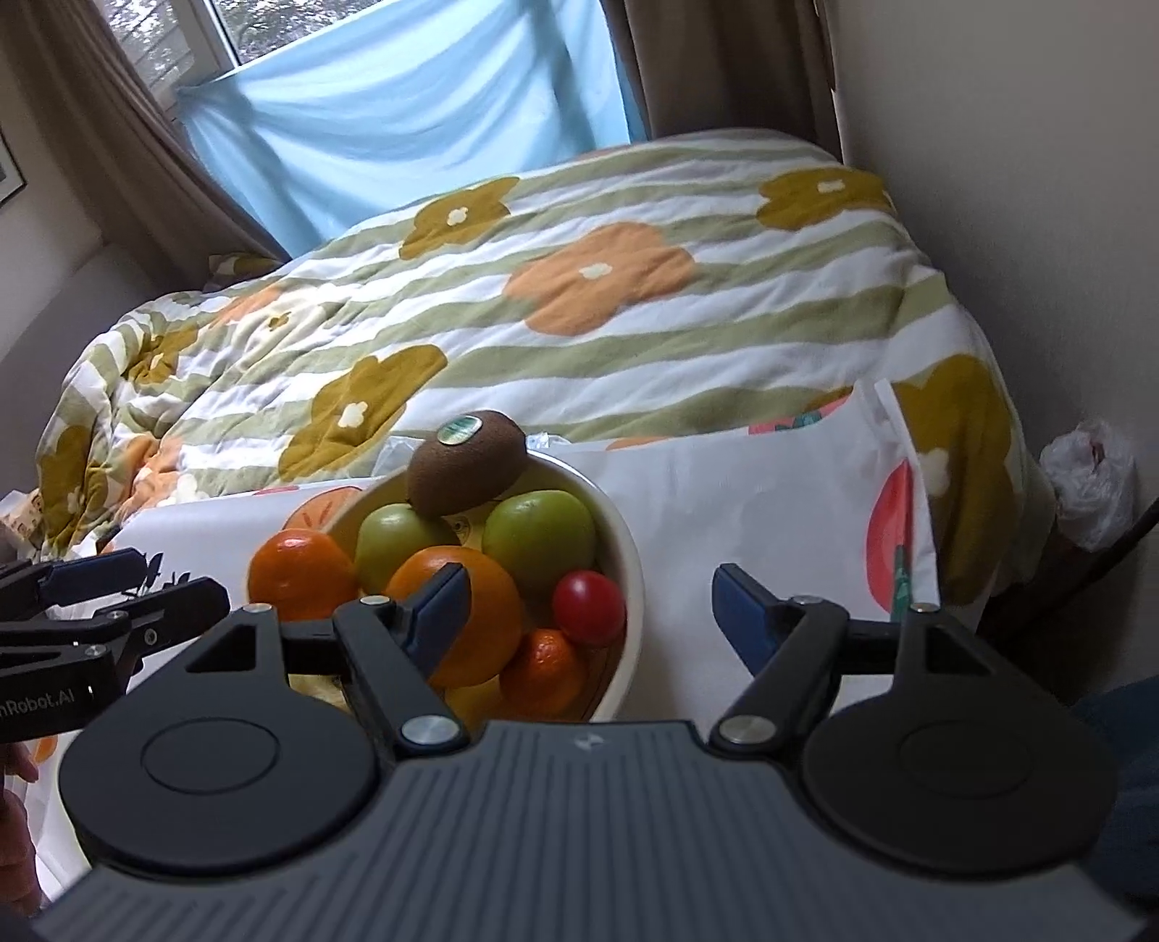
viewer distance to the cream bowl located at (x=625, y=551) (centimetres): 23.1
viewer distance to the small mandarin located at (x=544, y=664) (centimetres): 20.2
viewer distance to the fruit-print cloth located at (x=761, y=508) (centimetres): 26.4
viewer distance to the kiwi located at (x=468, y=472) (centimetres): 24.9
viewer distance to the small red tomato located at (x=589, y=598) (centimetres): 21.2
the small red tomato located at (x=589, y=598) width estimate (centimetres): 3.1
